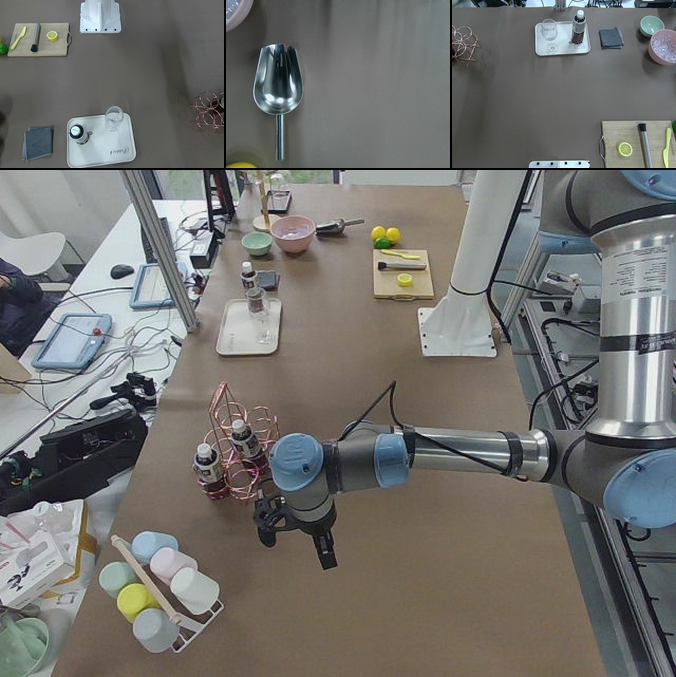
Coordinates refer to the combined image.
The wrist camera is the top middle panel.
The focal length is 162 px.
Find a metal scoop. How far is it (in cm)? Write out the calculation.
Position in the image: (278, 84)
Opposite edges: (254, 97), (298, 105)
Span in pixels = sqrt((298 - 254)^2 + (105 - 97)^2) = 45 px
Physical span ≈ 8.6 cm
Depth = focal length * physical span / span in pixels = 162 * 8.6 / 45 = 31.0 cm
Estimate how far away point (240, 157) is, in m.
0.38
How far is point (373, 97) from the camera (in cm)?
38.3
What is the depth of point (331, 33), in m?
0.36
